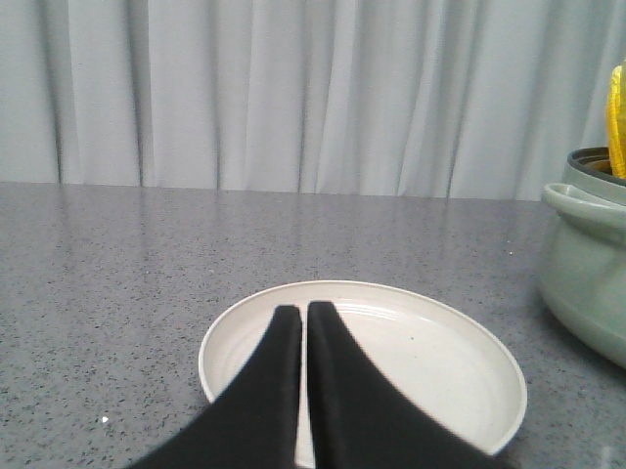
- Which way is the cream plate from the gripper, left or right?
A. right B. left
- A. right
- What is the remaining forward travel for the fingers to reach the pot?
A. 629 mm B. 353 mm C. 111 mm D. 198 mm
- D. 198 mm
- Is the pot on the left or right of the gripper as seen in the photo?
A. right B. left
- A. right
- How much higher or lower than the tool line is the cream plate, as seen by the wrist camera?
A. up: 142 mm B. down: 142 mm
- B. down: 142 mm
